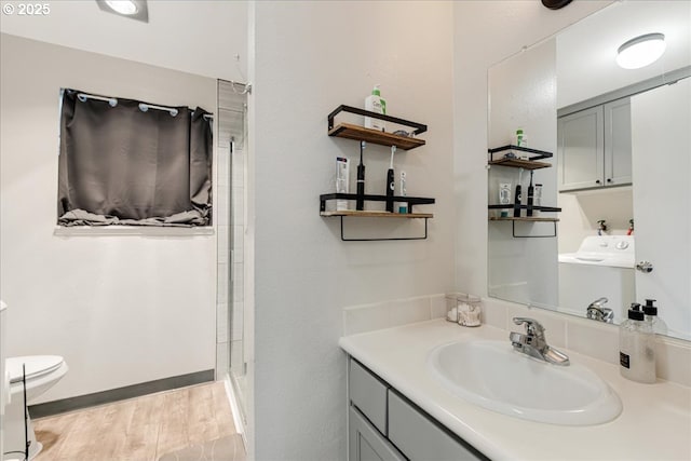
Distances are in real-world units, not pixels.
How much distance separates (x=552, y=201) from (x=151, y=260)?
233 cm

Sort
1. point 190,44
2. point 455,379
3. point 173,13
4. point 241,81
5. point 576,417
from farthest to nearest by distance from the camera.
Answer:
point 241,81 > point 190,44 > point 173,13 > point 455,379 > point 576,417

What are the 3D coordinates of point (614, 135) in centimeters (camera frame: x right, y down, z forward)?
(77, -27, 87)

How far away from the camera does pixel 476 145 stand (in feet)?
4.09

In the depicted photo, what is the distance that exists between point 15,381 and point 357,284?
1755 millimetres

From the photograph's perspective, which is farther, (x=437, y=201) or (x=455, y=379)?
(x=437, y=201)

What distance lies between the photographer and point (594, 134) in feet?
3.01

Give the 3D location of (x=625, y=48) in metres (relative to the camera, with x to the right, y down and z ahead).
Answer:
(0.79, -0.52, 0.85)

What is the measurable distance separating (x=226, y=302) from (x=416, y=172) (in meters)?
1.65

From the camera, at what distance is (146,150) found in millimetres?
2086

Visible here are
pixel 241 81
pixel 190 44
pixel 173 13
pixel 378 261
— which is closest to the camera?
pixel 378 261

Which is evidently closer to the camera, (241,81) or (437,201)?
(437,201)

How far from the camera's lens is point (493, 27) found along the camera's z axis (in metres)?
1.18

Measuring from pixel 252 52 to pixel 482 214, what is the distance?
3.37 feet

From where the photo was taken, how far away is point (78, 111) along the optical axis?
6.30 feet

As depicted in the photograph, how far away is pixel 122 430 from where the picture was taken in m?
1.74

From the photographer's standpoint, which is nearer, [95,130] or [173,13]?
[173,13]

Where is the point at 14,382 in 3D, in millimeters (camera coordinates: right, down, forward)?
(-1594, 733, 1456)

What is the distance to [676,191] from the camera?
0.75 m

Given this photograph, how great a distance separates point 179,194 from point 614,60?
237 centimetres

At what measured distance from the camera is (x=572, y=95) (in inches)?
37.9

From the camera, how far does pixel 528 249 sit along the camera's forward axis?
112 centimetres

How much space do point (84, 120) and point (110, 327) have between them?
4.44 feet
